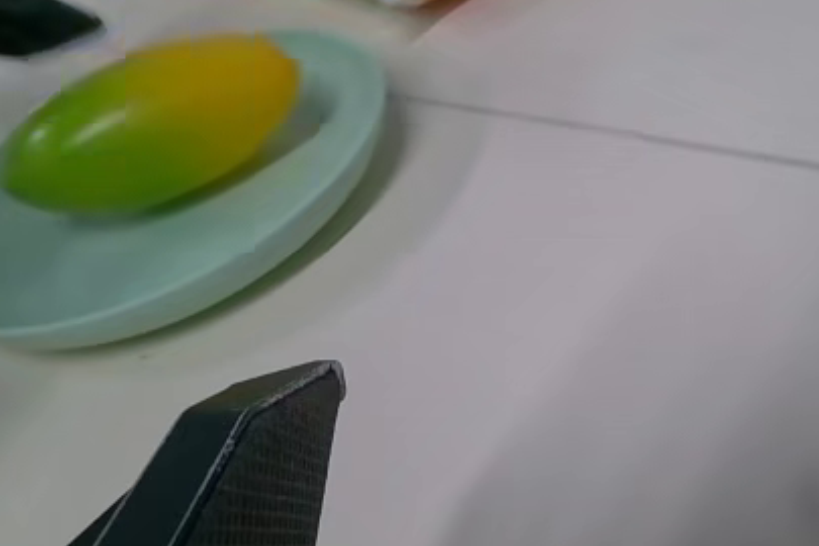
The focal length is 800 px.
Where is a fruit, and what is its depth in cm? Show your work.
Position in the image: (150, 118)
Edges: (122, 61), (181, 196)
Apparent size = √((181 - 122)² + (196 - 61)²) = 147 px
Actual size ≈ 4.9 cm
Distance from the camera = focal length × actual size / apparent size = 800 × 4.9 / 147 = 26.7 cm
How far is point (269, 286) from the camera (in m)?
0.270
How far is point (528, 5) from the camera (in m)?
0.364
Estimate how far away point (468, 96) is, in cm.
32.5
